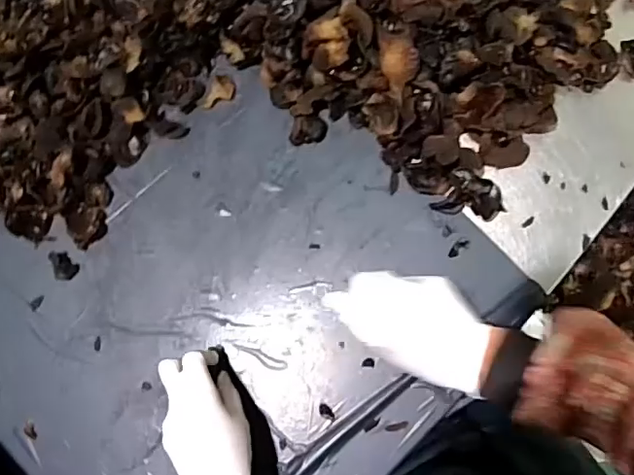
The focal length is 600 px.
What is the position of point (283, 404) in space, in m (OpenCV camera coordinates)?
(-0.032, 0.148, 0.516)

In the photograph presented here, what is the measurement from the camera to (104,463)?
527 millimetres

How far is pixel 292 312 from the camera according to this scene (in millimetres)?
528

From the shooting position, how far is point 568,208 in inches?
20.80

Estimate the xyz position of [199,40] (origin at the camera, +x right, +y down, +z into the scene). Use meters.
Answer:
(-0.117, -0.192, 0.552)

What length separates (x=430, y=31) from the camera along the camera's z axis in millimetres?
508

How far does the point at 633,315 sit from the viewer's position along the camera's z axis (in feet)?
2.88

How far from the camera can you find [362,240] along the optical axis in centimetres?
53.7

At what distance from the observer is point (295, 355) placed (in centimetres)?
51.2

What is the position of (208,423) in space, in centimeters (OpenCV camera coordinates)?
(-8.9, 14.7, 45.3)

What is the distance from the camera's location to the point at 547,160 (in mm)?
536

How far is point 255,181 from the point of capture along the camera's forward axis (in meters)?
0.56
